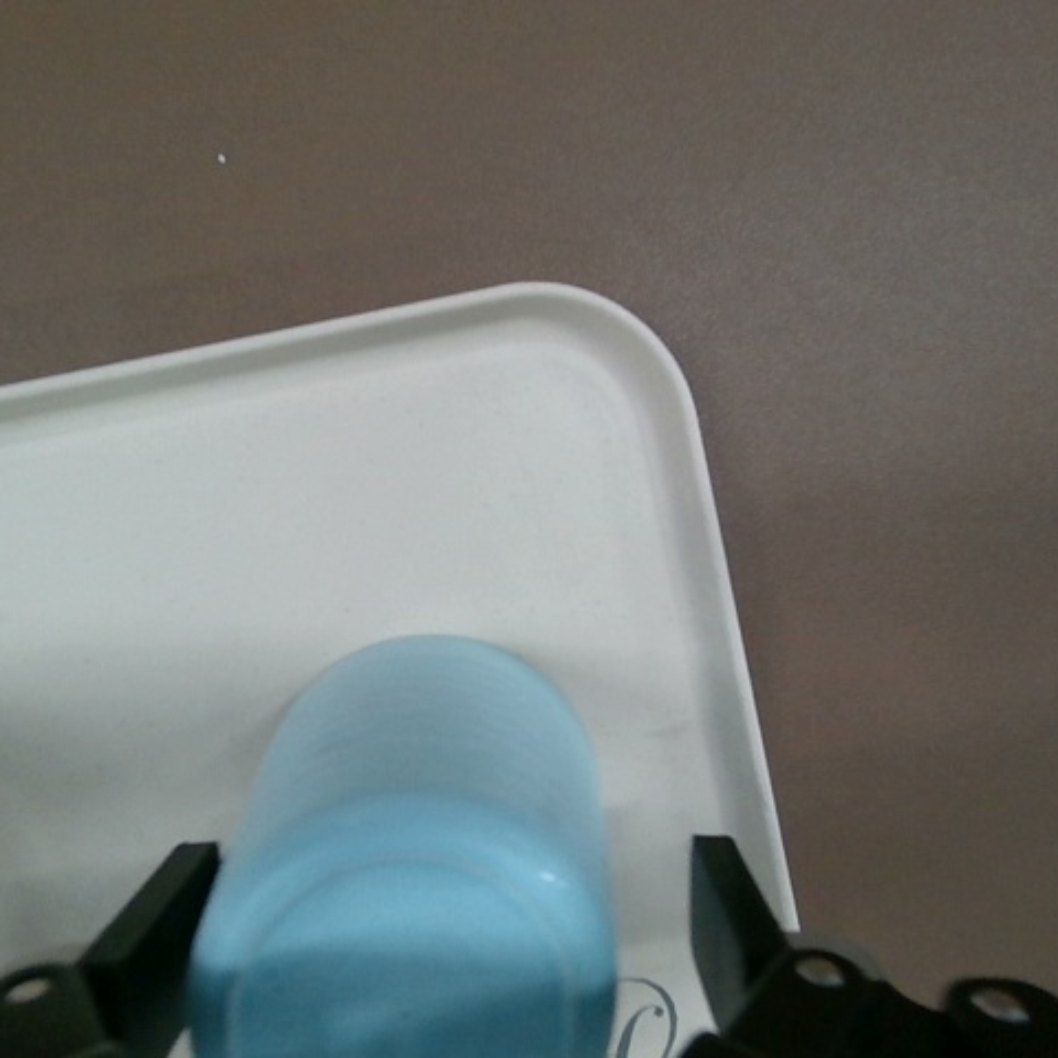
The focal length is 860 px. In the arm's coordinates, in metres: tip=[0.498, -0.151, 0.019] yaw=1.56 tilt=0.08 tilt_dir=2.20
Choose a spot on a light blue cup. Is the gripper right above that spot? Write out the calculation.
Light blue cup: at (411, 902)
Going straight down, the gripper lands at: (460, 861)
Gap right in the image ~ -0.006 m
Gap up in the image ~ 0.017 m (measured in the arm's xy plane; from this camera angle, the point appears below the landing spot)
Image right, in the arm's axes = (cos(yaw), sin(yaw)) = (cos(1.56), sin(1.56)) = (0.011, 1.000)
Image up, in the arm's axes = (-sin(yaw), cos(yaw)) = (-1.000, 0.011)
Move = gap right * image right + gap up * image up = -0.006 * (0.011, 1.000) + 0.017 * (-1.000, 0.011) = (-0.017, -0.006) m
New position = tip + move = (0.498, -0.151) + (-0.017, -0.006) = (0.481, -0.157) m
Length of the move = sqrt((-0.017)**2 + (-0.006)**2) = 0.018 m
Lined up (within 0.02 m)? 0.018 < 0.02, so yes
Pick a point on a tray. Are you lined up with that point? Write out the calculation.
Tray: at (78, 578)
Going straight down, the gripper lands at: (460, 861)
Gap right in the image ~ -0.081 m
Gap up in the image ~ 0.055 m
Image right, in the arm's axes = (cos(yaw), sin(yaw)) = (cos(1.56), sin(1.56)) = (0.011, 1.000)
Image up, in the arm's axes = (-sin(yaw), cos(yaw)) = (-1.000, 0.011)
Move = gap right * image right + gap up * image up = -0.081 * (0.011, 1.000) + 0.055 * (-1.000, 0.011) = (-0.056, -0.080) m
New position = tip + move = (0.498, -0.151) + (-0.056, -0.080) = (0.442, -0.231) m
Length of the move = sqrt((-0.056)**2 + (-0.080)**2) = 0.098 m
Lined up (within 0.02 m)? 0.098 >= 0.02, so no
